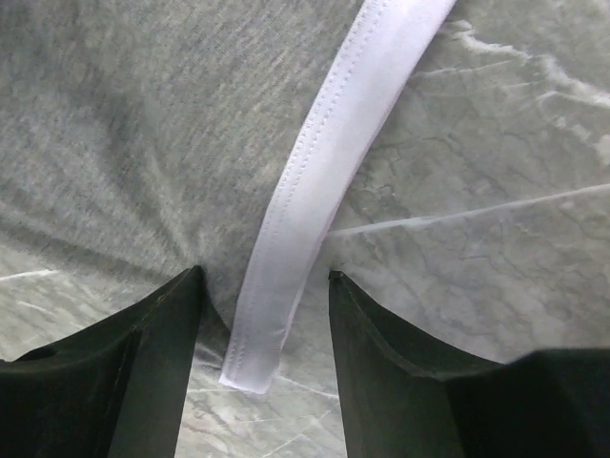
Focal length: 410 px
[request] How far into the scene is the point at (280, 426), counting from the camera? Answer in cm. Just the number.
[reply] 19.8
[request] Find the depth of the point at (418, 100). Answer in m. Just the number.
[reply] 0.120
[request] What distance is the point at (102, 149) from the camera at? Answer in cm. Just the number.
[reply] 13.6
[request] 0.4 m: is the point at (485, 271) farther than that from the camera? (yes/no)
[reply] No.
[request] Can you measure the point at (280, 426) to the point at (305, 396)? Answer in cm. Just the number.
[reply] 2.6
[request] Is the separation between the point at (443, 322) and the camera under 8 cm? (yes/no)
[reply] No.
